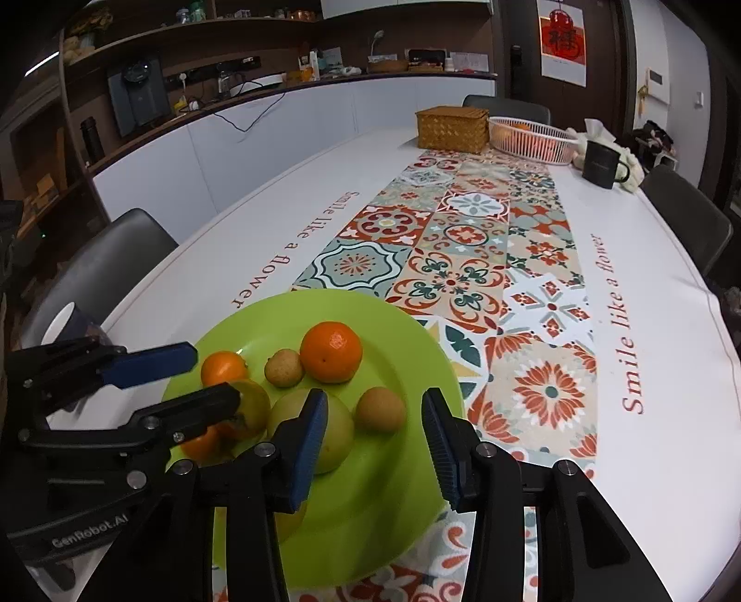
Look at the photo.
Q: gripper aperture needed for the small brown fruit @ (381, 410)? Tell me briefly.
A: Roughly 3.0 cm.
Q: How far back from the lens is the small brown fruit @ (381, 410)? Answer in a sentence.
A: The small brown fruit @ (381, 410) sits about 15.2 cm away.
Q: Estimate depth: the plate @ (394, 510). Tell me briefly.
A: 12.2 cm, roughly.
